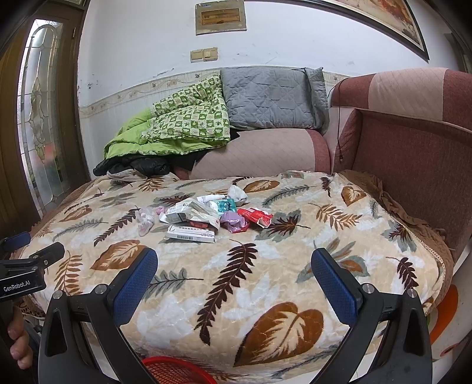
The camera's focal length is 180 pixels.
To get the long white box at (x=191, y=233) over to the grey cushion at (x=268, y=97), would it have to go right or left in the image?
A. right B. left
A
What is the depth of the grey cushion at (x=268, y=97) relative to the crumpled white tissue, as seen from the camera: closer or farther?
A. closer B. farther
B
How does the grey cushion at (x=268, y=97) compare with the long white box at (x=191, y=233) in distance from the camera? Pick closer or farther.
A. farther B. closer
A
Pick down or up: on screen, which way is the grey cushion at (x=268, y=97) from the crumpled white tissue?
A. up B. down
A
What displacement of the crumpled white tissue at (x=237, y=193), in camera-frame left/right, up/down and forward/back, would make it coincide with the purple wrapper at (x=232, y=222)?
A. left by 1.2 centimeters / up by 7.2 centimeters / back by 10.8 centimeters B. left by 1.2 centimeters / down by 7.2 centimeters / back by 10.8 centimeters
B
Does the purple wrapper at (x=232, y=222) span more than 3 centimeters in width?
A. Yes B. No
A
